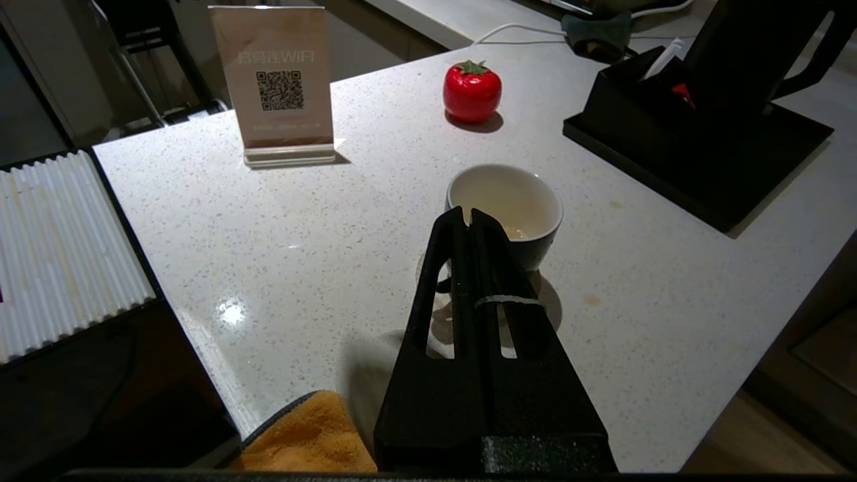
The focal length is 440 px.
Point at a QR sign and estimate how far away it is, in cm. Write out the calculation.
Position in the image: (281, 86)
Edges: (259, 91), (302, 89)
Span in pixels = √((302 − 259)² + (91 − 89)²) = 43 px
True span ≈ 4.4 cm
Distance = focal length × true span ÷ span in pixels = 440 × 4.4 ÷ 43 = 45.0 cm
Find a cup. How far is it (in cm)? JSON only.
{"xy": [495, 188], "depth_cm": 38.0}
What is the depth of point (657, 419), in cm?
33.2
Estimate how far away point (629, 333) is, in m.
0.385
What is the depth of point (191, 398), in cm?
23.7
